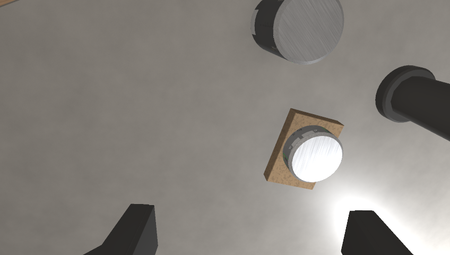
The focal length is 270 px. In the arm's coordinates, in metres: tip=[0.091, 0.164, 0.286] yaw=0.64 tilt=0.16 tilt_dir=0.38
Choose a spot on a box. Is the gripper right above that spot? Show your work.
Box: pixel (290, 126)
Spot straight below the gripper: (206, 81)
Error right in the image ≈ 0.125 m
Error up in the image ≈ -0.068 m
Image right, in the arm's axes = (cos(yaw), sin(yaw)) = (cos(0.64), sin(0.64)) = (0.802, 0.597)
Image up, in the arm's axes = (-sin(yaw), cos(yaw)) = (-0.597, 0.802)
Move = error right * image right + error up * image up = 0.125 * (0.802, 0.597) + (-0.068) * (-0.597, 0.802) = (0.141, 0.020) m
Goal = tip + move = (0.091, 0.164) + (0.141, 0.020) = (0.232, 0.184) m
Length of the move = sqrt(0.141^2 + 0.020^2) = 0.142 m
Lined up (within 0.02 m)? 0.142 >= 0.02, so no
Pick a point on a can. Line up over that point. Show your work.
Can: pixel (298, 28)
Spot straight below the gripper: (206, 81)
Error right in the image ≈ 0.085 m
Error up in the image ≈ 0.076 m
Image right, in the arm's axes = (cos(yaw), sin(yaw)) = (cos(0.64), sin(0.64)) = (0.802, 0.597)
Image up, in the arm's axes = (-sin(yaw), cos(yaw)) = (-0.597, 0.802)
Move = error right * image right + error up * image up = 0.085 * (0.802, 0.597) + 0.076 * (-0.597, 0.802) = (0.023, 0.112) m
Goal = tip + move = (0.091, 0.164) + (0.023, 0.112) = (0.114, 0.276) m
Length of the move = sqrt(0.023^2 + 0.112^2) = 0.114 m
Already lined up (within 0.02 m)? 0.114 >= 0.02, so no
